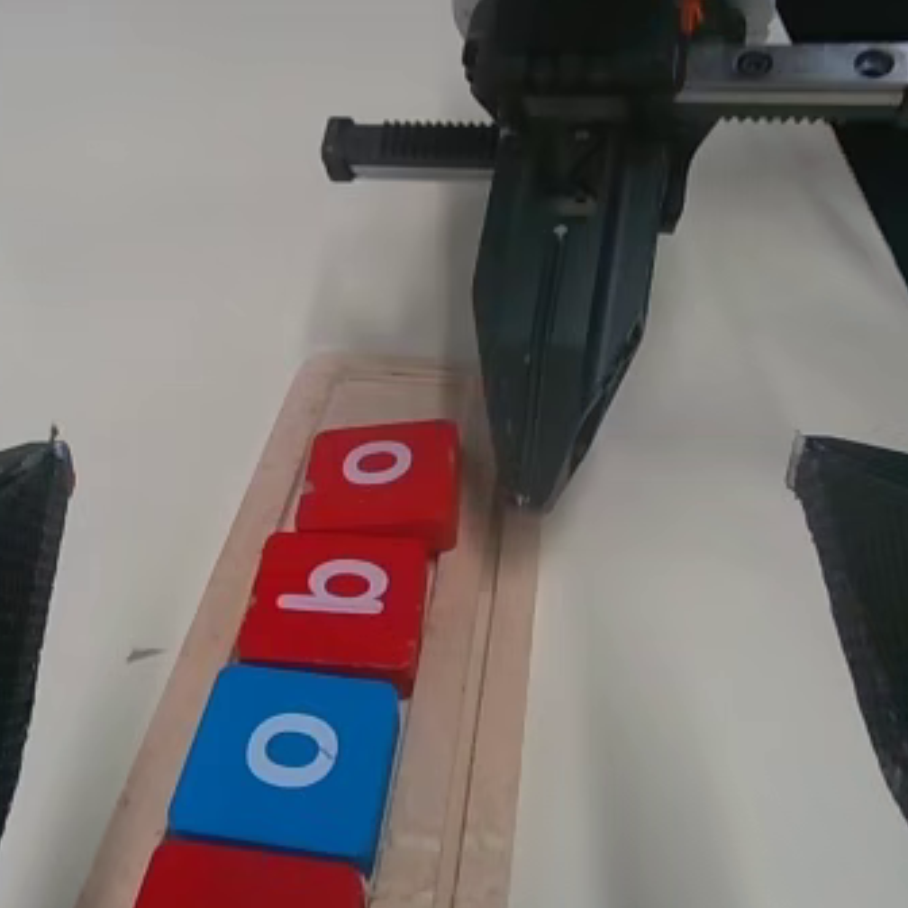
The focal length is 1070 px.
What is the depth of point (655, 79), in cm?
18.0
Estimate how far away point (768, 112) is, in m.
0.189
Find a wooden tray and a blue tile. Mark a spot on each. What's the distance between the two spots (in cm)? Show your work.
Wooden tray: pixel (441, 882), depth ≈ 14.0 cm
Blue tile: pixel (285, 774), depth ≈ 14.7 cm
Difference across the image ≈ 2.4 cm
Depth difference = 14.7 - 14.0 = 0.7 cm
Straight-line distance = √(difference across the image² + depth difference²) = √(2.4² + 0.7²) = 2.5 cm
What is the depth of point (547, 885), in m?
0.148
